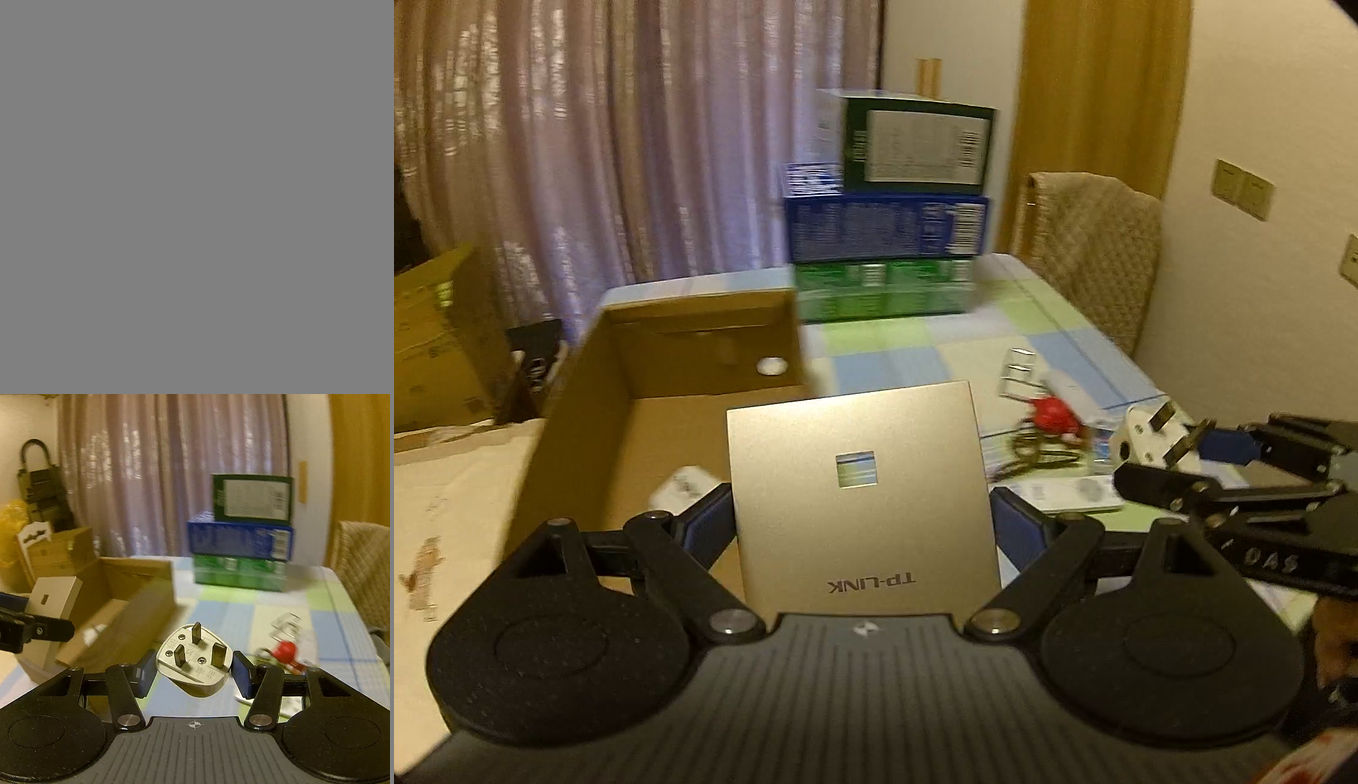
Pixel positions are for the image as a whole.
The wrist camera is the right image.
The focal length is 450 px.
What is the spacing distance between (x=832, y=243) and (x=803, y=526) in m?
0.489

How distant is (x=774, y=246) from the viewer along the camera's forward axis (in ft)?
5.154

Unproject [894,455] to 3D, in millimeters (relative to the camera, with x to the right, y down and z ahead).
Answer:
(9, 23, 143)

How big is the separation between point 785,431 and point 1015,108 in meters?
0.829

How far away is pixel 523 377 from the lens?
1108 mm

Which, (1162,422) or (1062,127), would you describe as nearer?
(1162,422)

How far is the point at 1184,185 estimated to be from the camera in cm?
82.6

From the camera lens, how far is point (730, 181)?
4.570 ft

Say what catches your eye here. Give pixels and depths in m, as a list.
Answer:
- open cardboard box (593, 416): 0.377 m
- red toy (1054, 416): 0.459 m
- metal clip (1018, 375): 0.572 m
- white adapter (681, 486): 0.365 m
- checked tablecloth (913, 337): 0.626 m
- flat gold TP-LINK panel (861, 494): 0.138 m

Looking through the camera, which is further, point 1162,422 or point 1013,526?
point 1162,422

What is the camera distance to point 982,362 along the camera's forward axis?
1.940 feet

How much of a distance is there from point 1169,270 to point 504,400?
1.806m

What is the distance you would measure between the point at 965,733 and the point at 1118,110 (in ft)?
3.534

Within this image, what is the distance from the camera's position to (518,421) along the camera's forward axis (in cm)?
102.8

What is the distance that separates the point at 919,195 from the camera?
55.0 centimetres

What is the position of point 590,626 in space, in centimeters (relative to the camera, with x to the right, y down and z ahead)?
(-4.1, 3.7, 5.1)

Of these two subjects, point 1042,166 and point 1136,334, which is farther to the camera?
point 1136,334

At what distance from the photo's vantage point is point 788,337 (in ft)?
1.594
